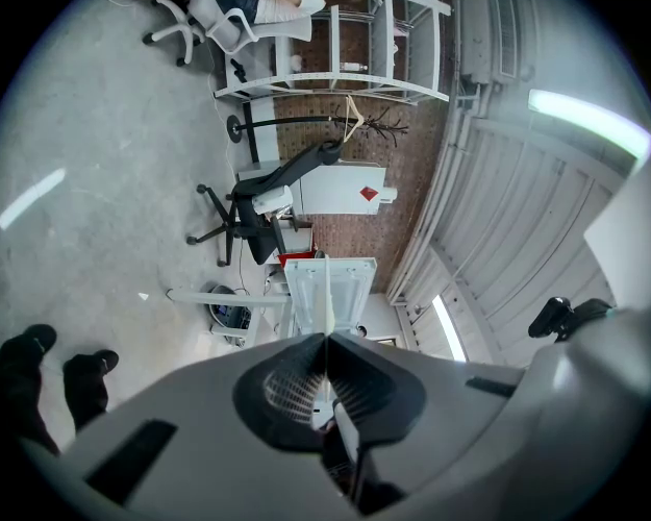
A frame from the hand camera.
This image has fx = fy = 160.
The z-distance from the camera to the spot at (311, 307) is 49.5 cm.
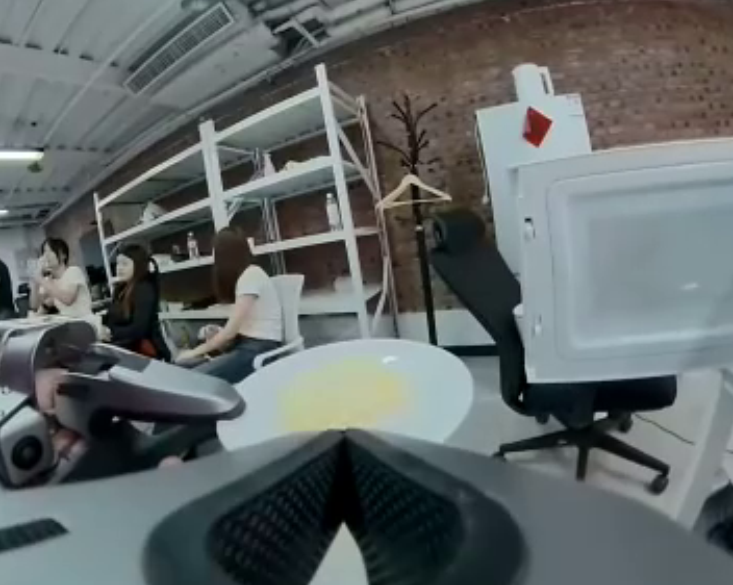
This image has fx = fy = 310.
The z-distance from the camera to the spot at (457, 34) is 163.1 cm.
